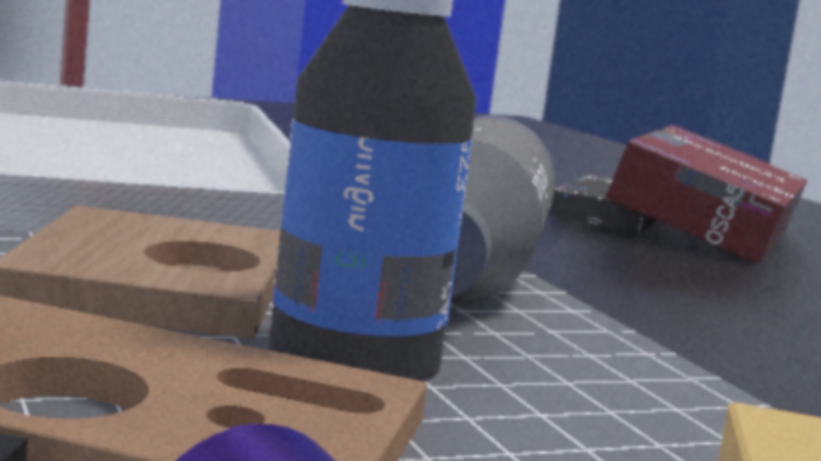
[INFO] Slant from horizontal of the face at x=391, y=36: 61 degrees
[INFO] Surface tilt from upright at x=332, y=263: 0 degrees
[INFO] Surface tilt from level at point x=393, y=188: 90 degrees
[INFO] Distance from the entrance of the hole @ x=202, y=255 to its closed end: 0.9 centimetres
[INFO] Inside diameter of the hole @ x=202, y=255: 3.9 centimetres
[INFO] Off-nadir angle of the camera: 78 degrees
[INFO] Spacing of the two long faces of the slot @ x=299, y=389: 1.5 centimetres
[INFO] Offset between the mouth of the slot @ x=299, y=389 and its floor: 0.6 centimetres
